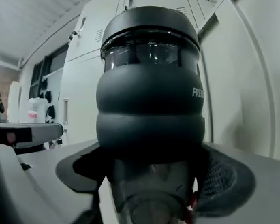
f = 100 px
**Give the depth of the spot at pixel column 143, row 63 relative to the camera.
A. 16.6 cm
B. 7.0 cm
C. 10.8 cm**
B. 7.0 cm

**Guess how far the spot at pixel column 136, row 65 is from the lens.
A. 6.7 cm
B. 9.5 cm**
A. 6.7 cm

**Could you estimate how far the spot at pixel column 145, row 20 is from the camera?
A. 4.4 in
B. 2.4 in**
B. 2.4 in

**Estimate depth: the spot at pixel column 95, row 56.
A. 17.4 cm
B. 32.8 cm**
B. 32.8 cm

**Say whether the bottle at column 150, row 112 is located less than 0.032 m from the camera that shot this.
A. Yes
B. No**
B. No

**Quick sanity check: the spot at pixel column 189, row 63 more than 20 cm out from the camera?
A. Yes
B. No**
B. No

